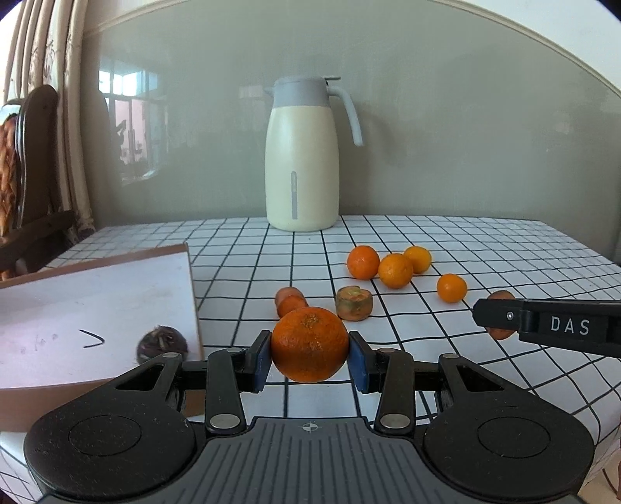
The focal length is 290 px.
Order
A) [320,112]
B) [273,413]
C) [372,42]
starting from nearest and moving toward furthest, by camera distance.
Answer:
[273,413]
[320,112]
[372,42]

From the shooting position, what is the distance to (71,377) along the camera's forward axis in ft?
0.563

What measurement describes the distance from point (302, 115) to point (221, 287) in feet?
0.987

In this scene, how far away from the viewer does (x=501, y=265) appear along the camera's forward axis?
372 mm

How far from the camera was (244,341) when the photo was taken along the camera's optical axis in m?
0.240

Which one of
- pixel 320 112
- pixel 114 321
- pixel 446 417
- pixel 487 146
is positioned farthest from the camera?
pixel 487 146

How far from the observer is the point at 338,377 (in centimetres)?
20.3

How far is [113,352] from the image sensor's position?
20.9 centimetres

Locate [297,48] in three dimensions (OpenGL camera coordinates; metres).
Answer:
(-0.027, 0.459, -0.482)

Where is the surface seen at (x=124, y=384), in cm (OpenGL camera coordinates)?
(-5.7, -3.5, -7.0)

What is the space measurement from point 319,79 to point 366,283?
13.63 inches

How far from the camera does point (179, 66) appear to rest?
0.480 meters

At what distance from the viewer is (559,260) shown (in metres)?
0.378

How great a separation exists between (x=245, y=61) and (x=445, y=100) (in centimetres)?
44.8

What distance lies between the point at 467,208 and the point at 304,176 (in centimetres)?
43.0

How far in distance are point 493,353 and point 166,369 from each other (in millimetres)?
248

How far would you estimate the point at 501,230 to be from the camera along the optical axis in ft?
1.706

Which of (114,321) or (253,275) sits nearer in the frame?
(114,321)

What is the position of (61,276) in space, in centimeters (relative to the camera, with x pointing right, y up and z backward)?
(-30.9, -1.1, -26.2)

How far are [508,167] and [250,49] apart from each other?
0.674m

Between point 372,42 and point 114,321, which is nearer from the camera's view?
point 114,321

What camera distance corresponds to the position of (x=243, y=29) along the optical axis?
456 mm

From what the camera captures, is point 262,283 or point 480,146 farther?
point 480,146
